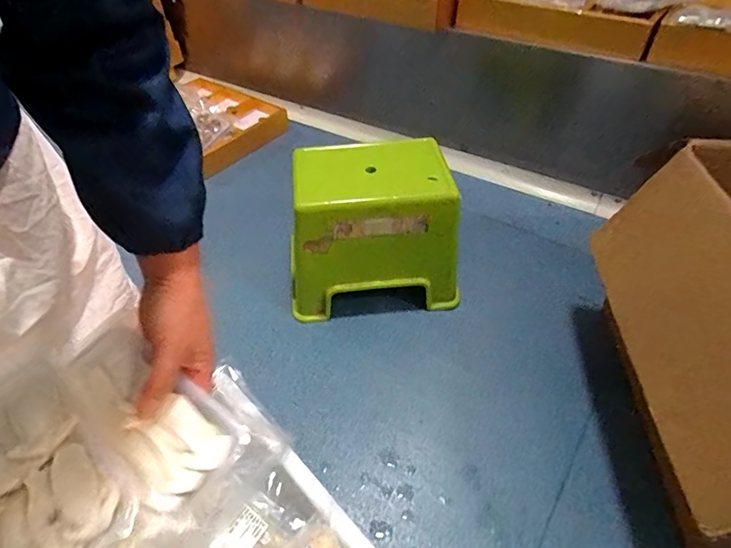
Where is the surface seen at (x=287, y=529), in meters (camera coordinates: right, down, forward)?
(-0.096, 0.314, 0.567)

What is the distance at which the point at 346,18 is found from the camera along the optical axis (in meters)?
1.240

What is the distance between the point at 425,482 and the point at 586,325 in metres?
0.488

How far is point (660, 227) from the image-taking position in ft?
3.083

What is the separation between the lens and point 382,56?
1238mm

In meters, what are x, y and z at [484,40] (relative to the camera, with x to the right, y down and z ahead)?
(0.286, -0.564, 1.116)

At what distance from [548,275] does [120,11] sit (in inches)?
39.73

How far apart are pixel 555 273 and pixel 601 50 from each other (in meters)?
0.508

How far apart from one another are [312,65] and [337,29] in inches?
7.22

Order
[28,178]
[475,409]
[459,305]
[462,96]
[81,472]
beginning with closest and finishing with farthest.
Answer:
1. [81,472]
2. [28,178]
3. [475,409]
4. [459,305]
5. [462,96]

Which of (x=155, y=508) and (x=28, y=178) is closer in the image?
(x=155, y=508)

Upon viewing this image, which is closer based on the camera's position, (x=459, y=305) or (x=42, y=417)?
(x=42, y=417)

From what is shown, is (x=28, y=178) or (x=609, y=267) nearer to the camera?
(x=28, y=178)

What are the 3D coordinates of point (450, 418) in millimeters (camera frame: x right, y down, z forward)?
(157, 267, 864)

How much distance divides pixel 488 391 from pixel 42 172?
81.2 centimetres

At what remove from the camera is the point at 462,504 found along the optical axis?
74.9 cm

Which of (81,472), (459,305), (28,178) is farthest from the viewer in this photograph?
(459,305)

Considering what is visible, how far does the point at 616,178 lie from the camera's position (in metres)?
1.195

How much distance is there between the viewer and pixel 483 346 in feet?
3.224

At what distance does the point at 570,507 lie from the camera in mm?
757

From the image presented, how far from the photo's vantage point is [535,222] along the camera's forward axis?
1.217m

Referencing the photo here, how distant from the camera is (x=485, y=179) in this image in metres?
1.333

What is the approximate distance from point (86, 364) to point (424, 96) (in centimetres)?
113.2
